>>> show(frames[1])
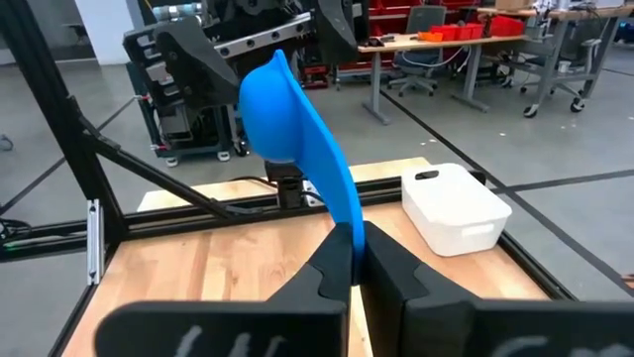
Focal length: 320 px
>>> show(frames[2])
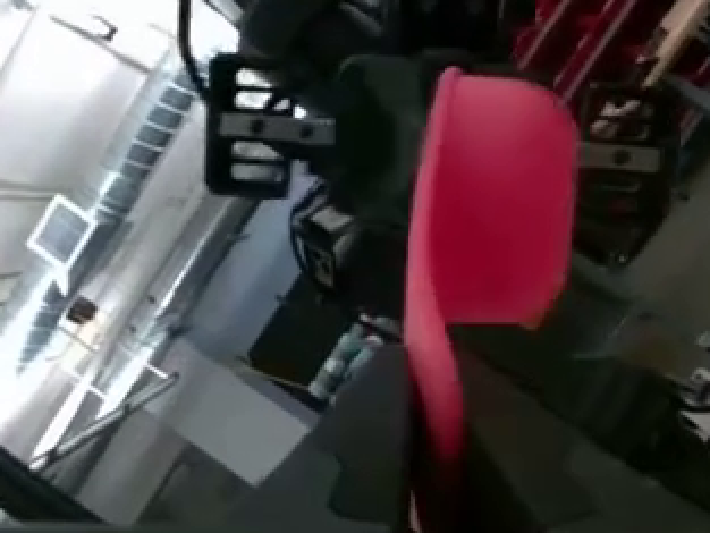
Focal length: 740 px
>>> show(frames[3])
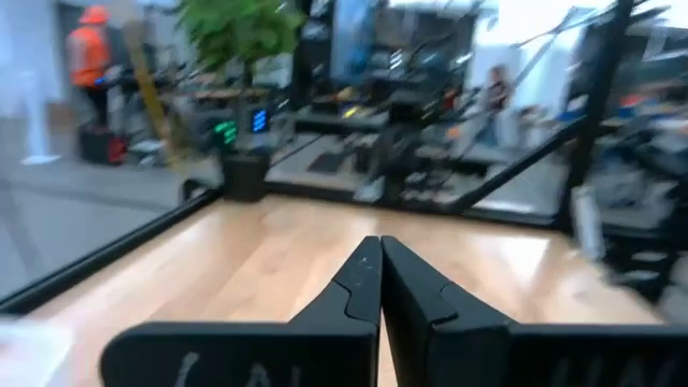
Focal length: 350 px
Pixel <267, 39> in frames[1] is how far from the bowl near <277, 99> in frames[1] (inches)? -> roughly 5.6 in
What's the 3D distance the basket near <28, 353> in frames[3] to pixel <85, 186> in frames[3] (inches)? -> roughly 143.3 in
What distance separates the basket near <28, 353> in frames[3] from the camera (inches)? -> roughly 11.9 in
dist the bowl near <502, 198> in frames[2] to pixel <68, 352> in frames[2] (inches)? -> roughly 197.4 in
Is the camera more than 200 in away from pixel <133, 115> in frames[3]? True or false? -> false
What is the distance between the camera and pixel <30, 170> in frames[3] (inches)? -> roughly 137.6 in
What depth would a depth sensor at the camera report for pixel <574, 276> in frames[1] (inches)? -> roughly 61.7 in
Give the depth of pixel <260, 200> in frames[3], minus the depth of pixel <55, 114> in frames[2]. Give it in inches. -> -113.6 in
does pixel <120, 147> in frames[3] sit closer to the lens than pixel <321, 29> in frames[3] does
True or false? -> false
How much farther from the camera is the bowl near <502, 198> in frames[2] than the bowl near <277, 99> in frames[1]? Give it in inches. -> 1.9 in
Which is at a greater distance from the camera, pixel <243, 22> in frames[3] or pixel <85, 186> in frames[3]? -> pixel <85, 186> in frames[3]
